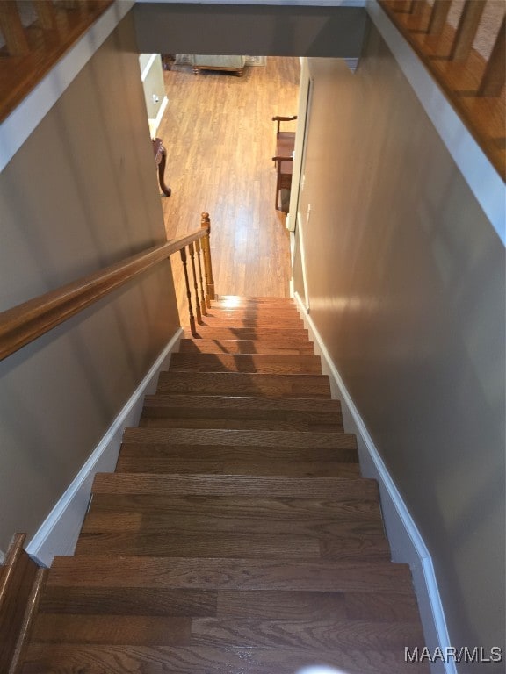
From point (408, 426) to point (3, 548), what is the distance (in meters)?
1.15

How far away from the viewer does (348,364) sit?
2240mm

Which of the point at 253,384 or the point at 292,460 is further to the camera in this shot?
the point at 253,384

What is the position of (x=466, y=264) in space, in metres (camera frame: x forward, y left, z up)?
(1.01, -0.48, 0.16)

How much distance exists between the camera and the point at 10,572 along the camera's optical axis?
1089 millimetres

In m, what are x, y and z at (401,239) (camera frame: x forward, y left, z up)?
(1.46, -0.48, 0.32)

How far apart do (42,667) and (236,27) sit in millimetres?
2492

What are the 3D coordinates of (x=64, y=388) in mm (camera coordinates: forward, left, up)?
(1441, 602, -164)

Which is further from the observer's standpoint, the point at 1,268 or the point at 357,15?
the point at 357,15

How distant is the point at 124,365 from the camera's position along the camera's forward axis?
206cm

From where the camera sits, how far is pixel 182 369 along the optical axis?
9.71 feet

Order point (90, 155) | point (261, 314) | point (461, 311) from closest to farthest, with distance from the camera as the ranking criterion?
point (461, 311), point (90, 155), point (261, 314)

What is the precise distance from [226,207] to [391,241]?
4.75 metres

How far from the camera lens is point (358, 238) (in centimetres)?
205

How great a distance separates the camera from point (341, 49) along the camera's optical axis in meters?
2.09

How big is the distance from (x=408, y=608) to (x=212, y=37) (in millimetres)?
2414

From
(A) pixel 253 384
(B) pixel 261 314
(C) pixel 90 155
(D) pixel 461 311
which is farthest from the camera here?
(B) pixel 261 314

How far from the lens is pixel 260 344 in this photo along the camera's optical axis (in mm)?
3311

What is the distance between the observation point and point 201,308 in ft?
13.6

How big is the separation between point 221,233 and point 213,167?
63.4 inches

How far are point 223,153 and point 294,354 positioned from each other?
16.1 ft

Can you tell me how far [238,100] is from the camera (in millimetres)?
8156
